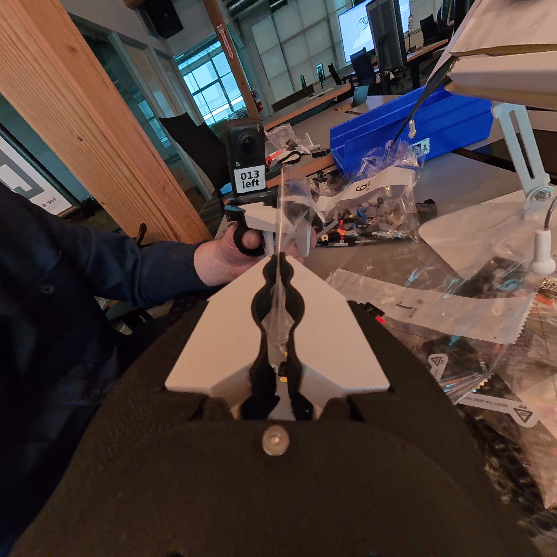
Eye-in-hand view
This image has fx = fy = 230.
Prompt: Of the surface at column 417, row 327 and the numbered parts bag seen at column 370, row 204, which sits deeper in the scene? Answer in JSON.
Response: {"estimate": "numbered parts bag seen at column 370, row 204"}

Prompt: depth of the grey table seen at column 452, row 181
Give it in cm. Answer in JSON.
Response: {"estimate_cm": 40.3}

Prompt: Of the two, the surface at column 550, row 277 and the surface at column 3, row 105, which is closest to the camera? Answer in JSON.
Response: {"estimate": "surface at column 550, row 277"}

